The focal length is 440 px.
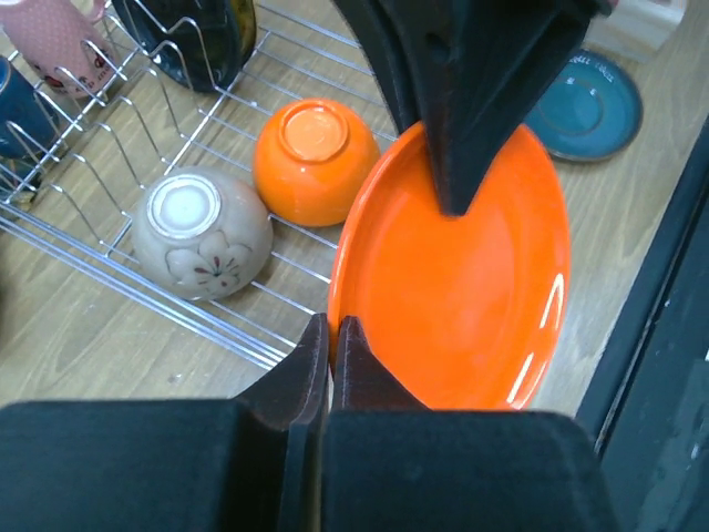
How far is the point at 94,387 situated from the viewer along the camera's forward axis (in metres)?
0.361

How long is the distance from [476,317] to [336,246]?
199mm

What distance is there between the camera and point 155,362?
0.368 m

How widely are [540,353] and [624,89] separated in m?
0.380

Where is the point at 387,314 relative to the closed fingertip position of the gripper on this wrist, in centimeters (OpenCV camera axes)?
(1.8, -0.2, 2.0)

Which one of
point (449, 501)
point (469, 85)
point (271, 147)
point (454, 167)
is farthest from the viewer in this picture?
point (271, 147)

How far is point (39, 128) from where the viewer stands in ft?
1.248

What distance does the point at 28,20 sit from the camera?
34.3 cm

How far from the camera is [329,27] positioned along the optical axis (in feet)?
1.569

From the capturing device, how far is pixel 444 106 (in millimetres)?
133

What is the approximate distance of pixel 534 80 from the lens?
0.147 meters

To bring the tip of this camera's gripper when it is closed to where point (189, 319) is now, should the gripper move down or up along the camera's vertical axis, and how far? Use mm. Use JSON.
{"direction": "down", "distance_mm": 23}

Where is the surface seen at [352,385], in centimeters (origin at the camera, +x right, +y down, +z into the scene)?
(-0.1, 2.3, 8.7)

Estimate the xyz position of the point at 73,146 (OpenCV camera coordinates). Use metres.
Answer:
(-0.282, -0.124, 0.426)

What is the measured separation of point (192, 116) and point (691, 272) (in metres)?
0.508

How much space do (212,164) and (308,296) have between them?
16.6 centimetres

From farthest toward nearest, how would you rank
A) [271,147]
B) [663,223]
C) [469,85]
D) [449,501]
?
[663,223] > [271,147] > [469,85] > [449,501]

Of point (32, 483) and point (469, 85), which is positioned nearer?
point (32, 483)

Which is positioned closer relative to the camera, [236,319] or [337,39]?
[236,319]

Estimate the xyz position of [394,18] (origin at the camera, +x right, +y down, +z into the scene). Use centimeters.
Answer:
(1.0, -7.0, 11.9)

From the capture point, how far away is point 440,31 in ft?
0.366

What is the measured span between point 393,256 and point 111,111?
0.411 m

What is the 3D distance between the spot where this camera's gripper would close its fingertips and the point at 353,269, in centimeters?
2.0

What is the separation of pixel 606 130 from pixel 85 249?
1.685 feet

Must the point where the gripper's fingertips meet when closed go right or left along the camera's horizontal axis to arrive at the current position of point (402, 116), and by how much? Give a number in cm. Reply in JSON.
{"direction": "right", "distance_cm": 2.2}

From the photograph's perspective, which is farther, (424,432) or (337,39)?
(337,39)

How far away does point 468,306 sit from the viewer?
19.7 cm
